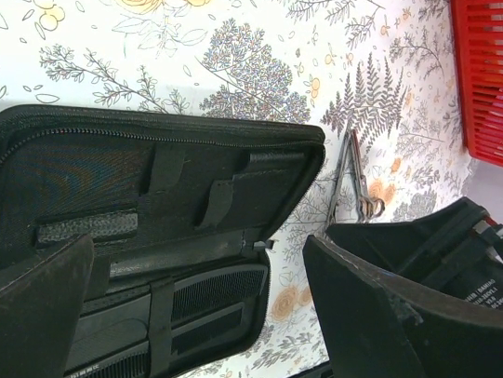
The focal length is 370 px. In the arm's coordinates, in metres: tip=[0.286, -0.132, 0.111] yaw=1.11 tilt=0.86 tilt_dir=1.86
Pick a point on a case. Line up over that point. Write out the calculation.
Case: at (181, 198)
Where the gripper would land: (120, 201)
Gap right in the picture ≈ 0.042 m
Gap up in the picture ≈ -0.007 m
Picture right, in the arm's axes = (cos(yaw), sin(yaw)) = (cos(1.11), sin(1.11)) = (0.445, 0.896)
Picture up, in the arm's axes = (-sin(yaw), cos(yaw)) = (-0.896, 0.445)
Move = gap right * picture right + gap up * picture up = 0.042 * (0.445, 0.896) + (-0.007) * (-0.896, 0.445) = (0.025, 0.035) m
Target = tip + move = (0.286, -0.132) + (0.025, 0.035) = (0.311, -0.097) m
Length of the move = sqrt(0.025^2 + 0.035^2) = 0.043 m
Lined up before moving (within 0.02 m)? 0.043 >= 0.02, so no
